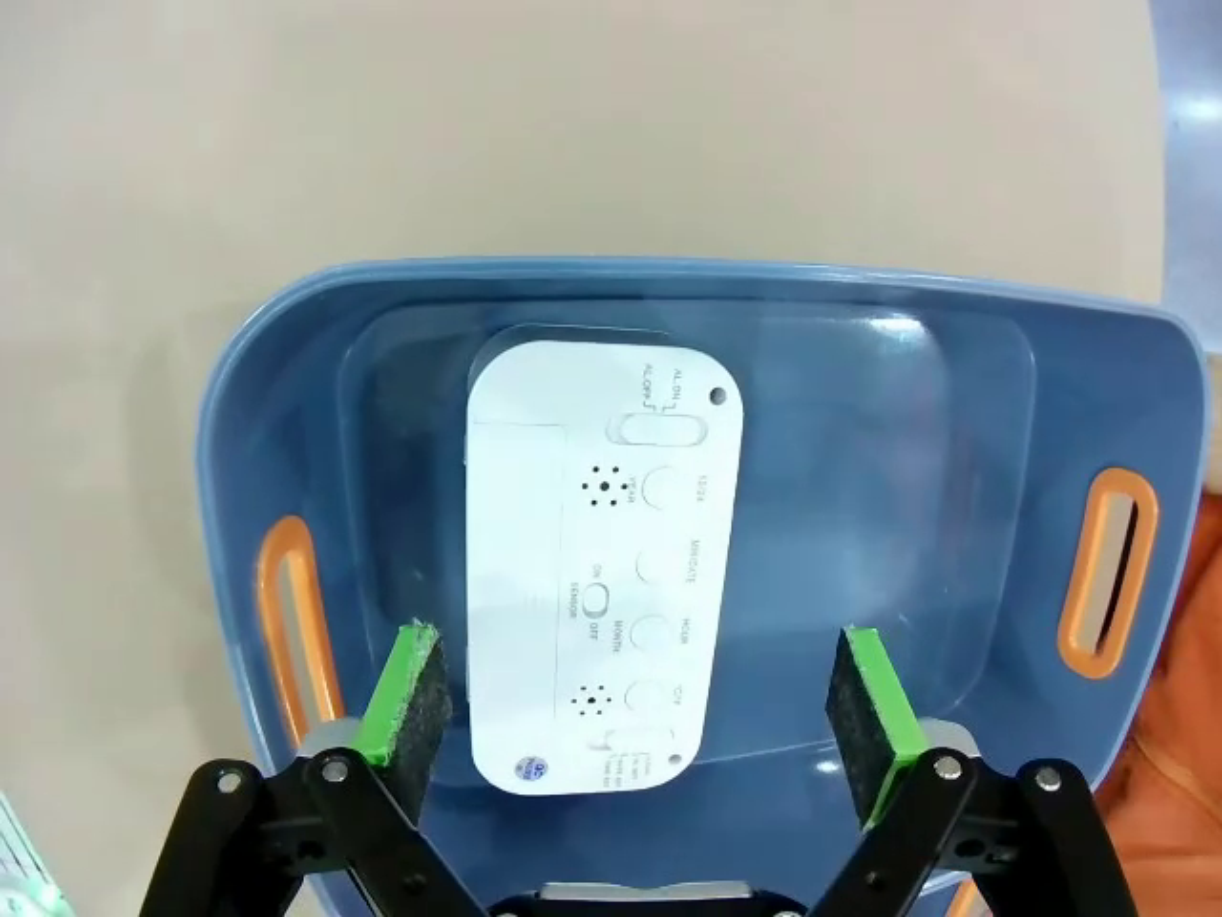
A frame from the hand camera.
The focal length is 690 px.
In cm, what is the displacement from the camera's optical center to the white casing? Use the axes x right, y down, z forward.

(-0.2, -0.6, 16.7)

